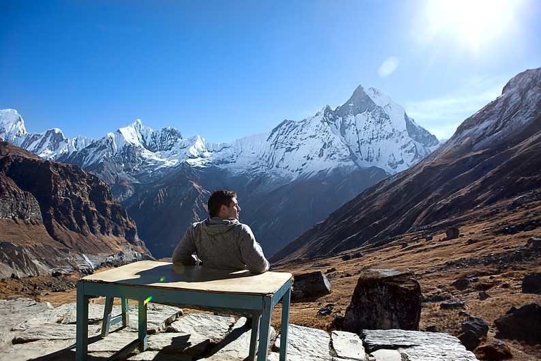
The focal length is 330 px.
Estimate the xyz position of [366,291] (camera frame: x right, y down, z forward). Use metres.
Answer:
(2.56, 2.97, 8.94)

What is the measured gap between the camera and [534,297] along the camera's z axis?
33.7 ft

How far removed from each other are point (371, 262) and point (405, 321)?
29745mm

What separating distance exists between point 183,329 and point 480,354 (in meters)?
5.60

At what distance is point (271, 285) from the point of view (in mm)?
3314

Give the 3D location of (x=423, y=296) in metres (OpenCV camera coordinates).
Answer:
(5.88, 4.45, 12.83)

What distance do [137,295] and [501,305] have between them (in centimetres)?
1081

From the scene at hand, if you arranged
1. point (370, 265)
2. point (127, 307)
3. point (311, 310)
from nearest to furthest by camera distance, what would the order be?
1. point (127, 307)
2. point (311, 310)
3. point (370, 265)

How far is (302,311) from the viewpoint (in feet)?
41.3

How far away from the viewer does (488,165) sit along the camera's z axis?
79.7 metres

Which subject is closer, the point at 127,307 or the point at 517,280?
the point at 127,307

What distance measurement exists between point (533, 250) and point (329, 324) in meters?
15.0

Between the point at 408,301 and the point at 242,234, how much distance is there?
5995 millimetres

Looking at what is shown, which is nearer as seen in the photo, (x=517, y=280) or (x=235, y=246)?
(x=235, y=246)

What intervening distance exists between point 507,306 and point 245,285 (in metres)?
9.96

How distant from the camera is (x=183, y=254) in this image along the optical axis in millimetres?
4586

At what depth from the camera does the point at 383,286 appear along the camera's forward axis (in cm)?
871

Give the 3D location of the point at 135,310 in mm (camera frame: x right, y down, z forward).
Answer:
(-2706, 2617, 6711)

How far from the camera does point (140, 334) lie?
4.54m

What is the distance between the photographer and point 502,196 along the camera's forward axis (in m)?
60.7

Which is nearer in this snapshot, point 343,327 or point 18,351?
point 18,351

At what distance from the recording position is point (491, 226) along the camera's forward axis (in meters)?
38.1

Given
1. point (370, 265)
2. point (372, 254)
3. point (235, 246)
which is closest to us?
point (235, 246)
